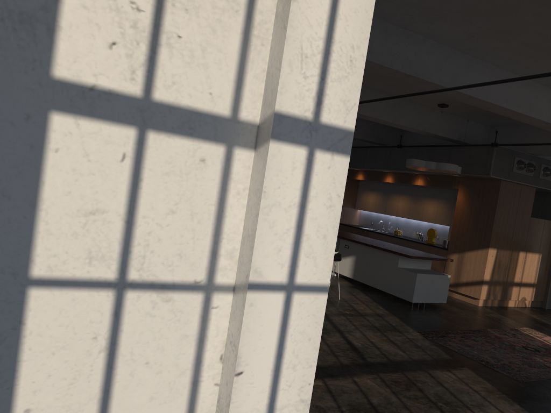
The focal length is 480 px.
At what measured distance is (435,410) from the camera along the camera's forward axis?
4445 millimetres

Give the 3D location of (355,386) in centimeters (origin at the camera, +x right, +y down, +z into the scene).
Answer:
(60, 168, 473)

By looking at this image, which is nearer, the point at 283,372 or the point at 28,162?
the point at 28,162

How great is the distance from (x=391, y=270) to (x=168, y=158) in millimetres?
8000

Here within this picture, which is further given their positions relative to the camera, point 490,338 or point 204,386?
point 490,338

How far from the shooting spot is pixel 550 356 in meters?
6.90

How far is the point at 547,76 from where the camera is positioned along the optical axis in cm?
473

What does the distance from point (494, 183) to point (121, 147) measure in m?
9.58

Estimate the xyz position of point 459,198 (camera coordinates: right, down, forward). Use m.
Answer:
(3.71, -0.42, 10.79)

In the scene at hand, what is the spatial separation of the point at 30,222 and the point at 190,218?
57 centimetres

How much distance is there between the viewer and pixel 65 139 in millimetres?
1686

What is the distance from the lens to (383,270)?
9.60 metres

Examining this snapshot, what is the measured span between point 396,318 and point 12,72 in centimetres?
716

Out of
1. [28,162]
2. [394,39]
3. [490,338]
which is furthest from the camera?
[490,338]

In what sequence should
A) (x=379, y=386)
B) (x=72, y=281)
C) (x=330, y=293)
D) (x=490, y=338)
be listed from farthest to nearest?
(x=330, y=293), (x=490, y=338), (x=379, y=386), (x=72, y=281)

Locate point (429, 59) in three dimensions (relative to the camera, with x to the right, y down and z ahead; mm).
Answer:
(1698, -1994, 6051)

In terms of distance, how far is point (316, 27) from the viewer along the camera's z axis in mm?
1964

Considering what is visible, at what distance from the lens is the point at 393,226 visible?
13.8 meters

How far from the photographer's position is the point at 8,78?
158 cm

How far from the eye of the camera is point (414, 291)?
8.83m

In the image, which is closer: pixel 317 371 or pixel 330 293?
pixel 317 371

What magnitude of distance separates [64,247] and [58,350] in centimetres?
39

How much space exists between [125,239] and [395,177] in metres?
11.5
